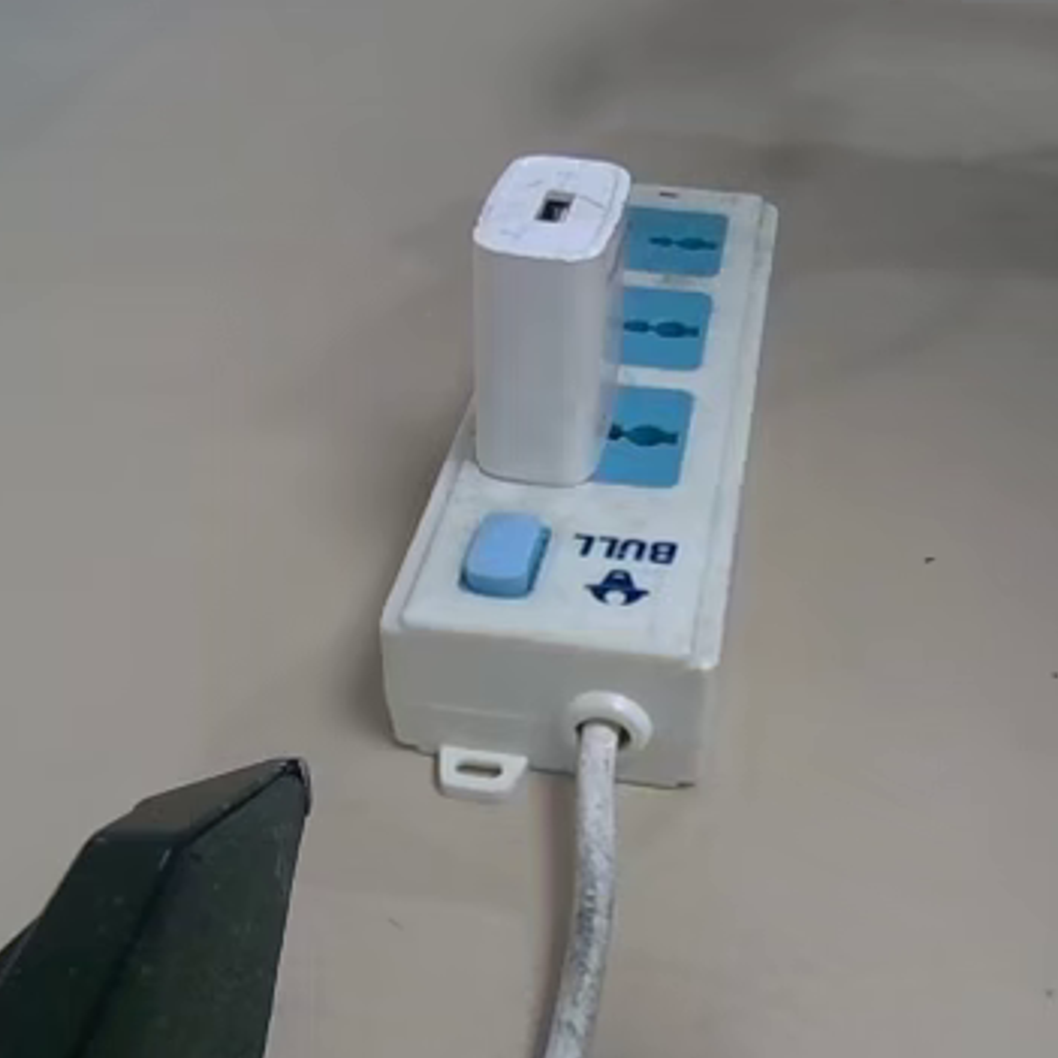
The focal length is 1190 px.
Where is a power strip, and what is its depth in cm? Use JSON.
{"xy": [553, 610], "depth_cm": 19.4}
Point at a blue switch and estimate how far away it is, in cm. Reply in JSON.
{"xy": [510, 538], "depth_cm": 20.1}
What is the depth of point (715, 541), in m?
0.21
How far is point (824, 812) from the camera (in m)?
0.21
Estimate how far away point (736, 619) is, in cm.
24.0
